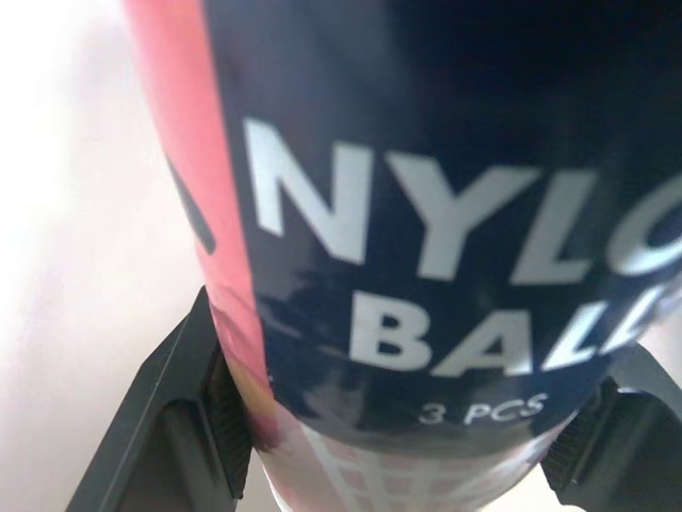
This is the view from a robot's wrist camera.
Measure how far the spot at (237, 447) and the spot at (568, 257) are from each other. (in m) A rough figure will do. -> Around 0.06 metres.
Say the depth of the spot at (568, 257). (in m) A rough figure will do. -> Depth: 0.05 metres.
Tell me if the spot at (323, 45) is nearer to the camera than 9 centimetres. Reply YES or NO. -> YES
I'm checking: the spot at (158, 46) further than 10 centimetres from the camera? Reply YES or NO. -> NO
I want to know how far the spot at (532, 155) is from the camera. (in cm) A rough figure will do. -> It's about 4 centimetres away.
